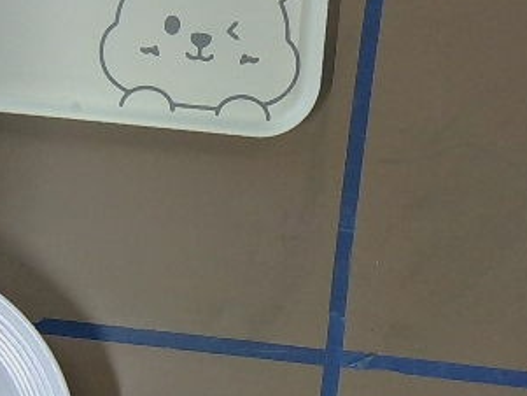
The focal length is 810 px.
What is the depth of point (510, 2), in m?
0.474
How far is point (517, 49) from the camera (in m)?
0.476
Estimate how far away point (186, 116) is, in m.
0.478
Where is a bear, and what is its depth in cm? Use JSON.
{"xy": [196, 39], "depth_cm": 47.4}
